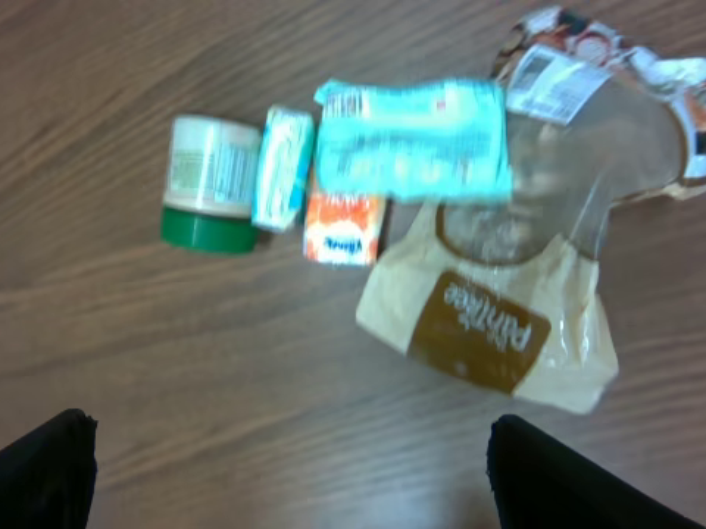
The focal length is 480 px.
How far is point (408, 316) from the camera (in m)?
0.300
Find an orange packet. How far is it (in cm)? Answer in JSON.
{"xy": [344, 215], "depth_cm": 31.5}
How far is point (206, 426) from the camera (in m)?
0.391
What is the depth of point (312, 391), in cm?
36.3
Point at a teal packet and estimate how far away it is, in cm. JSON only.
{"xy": [411, 140], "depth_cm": 28.3}
